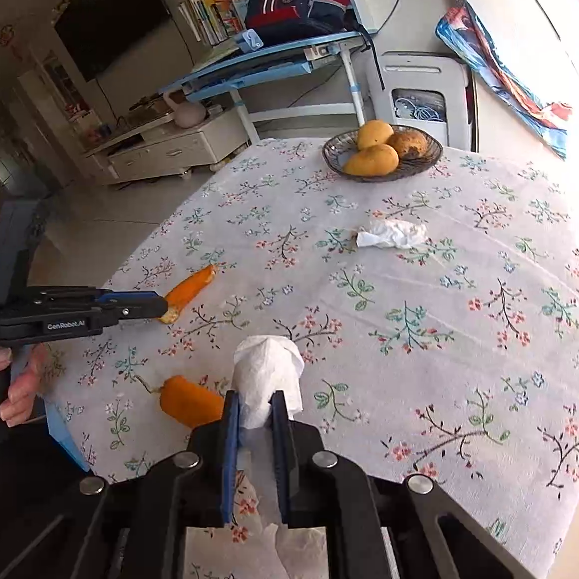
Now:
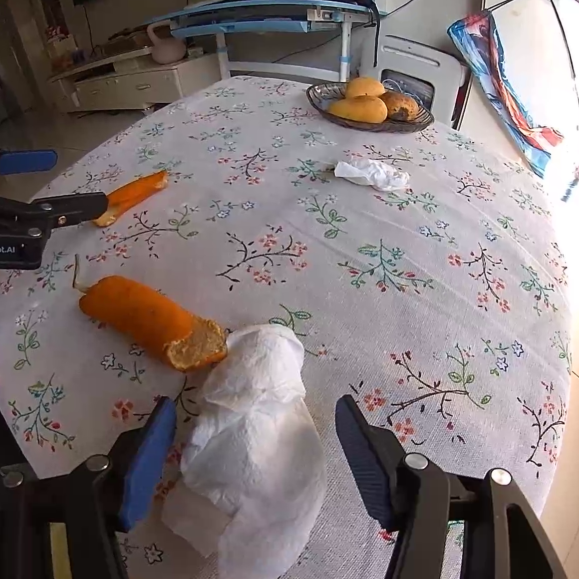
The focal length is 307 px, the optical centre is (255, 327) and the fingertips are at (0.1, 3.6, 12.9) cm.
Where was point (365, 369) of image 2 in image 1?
[393, 426]
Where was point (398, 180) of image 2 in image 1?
[414, 237]
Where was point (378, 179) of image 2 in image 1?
[397, 241]
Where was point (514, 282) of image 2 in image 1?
[534, 310]
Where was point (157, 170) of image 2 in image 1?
[205, 263]
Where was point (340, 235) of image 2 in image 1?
[368, 305]
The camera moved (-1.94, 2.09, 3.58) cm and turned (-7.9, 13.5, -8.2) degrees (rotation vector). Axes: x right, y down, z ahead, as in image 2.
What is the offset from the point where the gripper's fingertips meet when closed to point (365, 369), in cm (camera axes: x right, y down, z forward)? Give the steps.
Match in image 1: (393, 426)
Lens distortion: too large to triangulate
Estimated depth ≈ 13.3 cm
Right of the camera ≈ 5.0 cm
Down from the camera ≈ 1.9 cm
Offset = (right, down, depth) − fingertips = (5.0, 1.9, 13.3) − (0.1, 3.6, 12.9) = (4.9, -1.7, 0.4) cm
Between the fingers? maybe
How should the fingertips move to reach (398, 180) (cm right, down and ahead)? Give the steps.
Match in image 1: (414, 237)
Lens distortion: large, but it has little effect on this depth
With the camera's turn undone = (414, 237) rotated by (7.9, -13.5, 8.2) degrees = (349, 218)
Parallax in x = 349 − 398 = -49 px
Pixels from centre = 349 − 255 = 94 px
Depth = (focal length × move right − pixels from centre × move ahead) ÷ parallax = (307 × (-1.94) − 94 × 3.58) ÷ (-49) = (-595.58 − 336.52) ÷ (-49) = -932.1 ÷ (-49) = 19.0 cm
Right of the camera ≈ 10.5 cm
Down from the camera ≈ -10.8 cm
Offset = (right, down, depth) − fingertips = (10.5, -10.8, 19.0) − (0.1, 3.6, 12.9) = (10.4, -14.4, 6.1) cm
Between the fingers? no
